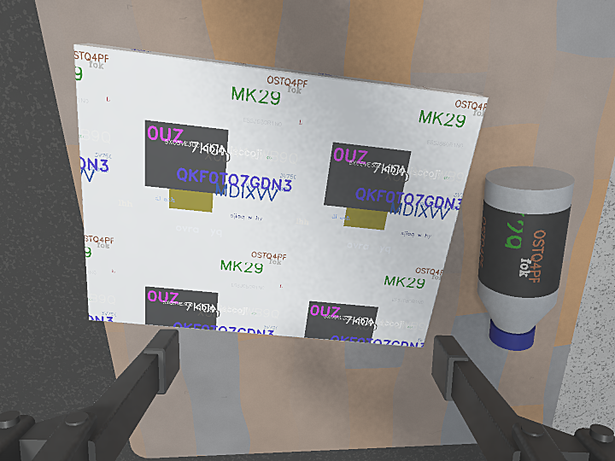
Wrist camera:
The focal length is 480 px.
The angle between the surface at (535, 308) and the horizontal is 4°.
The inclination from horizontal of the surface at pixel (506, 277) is 41°.
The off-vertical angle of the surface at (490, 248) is 19°.
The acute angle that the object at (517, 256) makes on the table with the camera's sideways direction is 86°.
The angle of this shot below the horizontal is 67°.
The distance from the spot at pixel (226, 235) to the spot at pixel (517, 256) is 184 mm.
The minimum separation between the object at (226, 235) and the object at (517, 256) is 12 mm.
